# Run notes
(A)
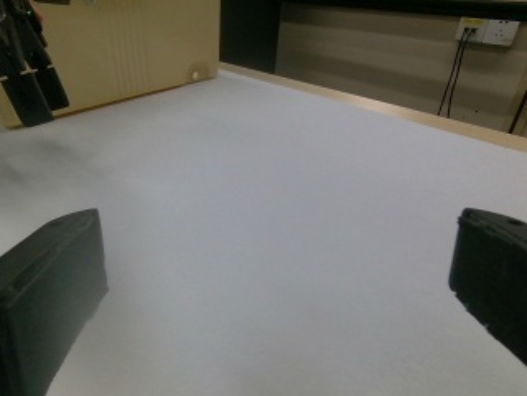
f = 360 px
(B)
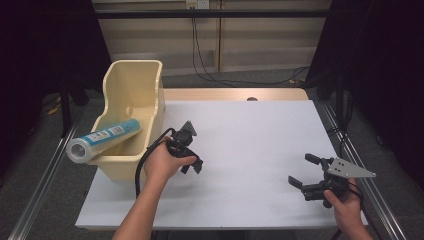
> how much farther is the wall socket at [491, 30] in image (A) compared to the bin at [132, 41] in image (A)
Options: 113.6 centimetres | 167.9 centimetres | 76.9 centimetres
76.9 centimetres
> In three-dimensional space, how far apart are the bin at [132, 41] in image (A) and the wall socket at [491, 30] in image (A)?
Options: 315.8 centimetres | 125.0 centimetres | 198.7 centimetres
125.0 centimetres
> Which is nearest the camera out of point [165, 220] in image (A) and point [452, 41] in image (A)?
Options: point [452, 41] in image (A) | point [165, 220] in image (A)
point [165, 220] in image (A)
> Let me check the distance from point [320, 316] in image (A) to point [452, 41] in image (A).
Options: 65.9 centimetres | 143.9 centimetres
143.9 centimetres
